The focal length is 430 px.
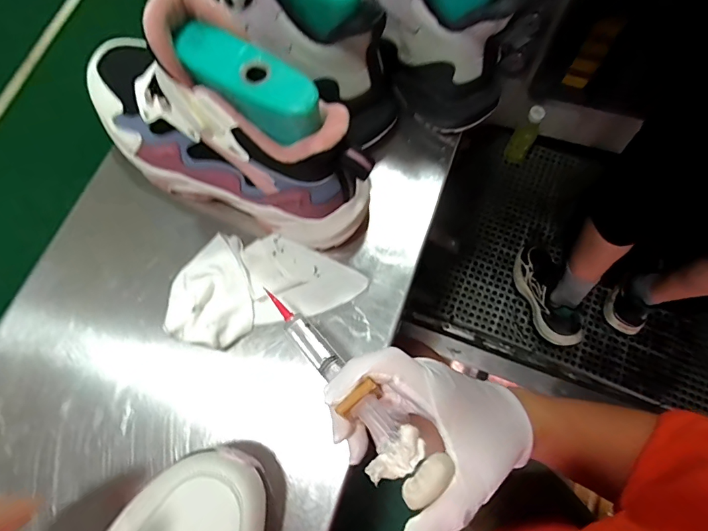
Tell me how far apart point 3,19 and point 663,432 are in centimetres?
110.9

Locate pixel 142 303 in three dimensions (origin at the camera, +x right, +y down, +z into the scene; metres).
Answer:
(-0.193, 0.035, 0.420)

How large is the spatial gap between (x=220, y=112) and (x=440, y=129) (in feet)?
0.678

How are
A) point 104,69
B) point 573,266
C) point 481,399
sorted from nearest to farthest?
point 481,399 < point 104,69 < point 573,266

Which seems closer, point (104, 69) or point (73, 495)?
point (73, 495)

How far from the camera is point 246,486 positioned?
10.61 inches

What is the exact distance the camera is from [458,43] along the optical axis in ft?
1.018

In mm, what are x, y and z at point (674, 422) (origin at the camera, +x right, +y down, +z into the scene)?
(263, 128, 329)

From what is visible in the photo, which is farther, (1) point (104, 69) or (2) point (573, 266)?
(2) point (573, 266)

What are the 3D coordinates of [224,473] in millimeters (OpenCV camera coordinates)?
(-76, 123, 267)

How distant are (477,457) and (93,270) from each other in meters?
0.357

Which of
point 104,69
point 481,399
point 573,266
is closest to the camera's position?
point 481,399

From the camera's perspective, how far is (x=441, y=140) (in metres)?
0.401

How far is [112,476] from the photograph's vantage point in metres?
0.344

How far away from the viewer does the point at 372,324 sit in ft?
1.144

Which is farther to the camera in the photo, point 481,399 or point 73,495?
point 73,495

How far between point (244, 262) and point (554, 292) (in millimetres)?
809

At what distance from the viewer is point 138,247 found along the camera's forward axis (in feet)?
1.384

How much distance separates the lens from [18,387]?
1.193 feet

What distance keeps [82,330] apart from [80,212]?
0.102m

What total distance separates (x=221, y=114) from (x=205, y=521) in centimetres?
23.9

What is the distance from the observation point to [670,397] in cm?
99.0

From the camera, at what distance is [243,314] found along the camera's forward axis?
13.75 inches
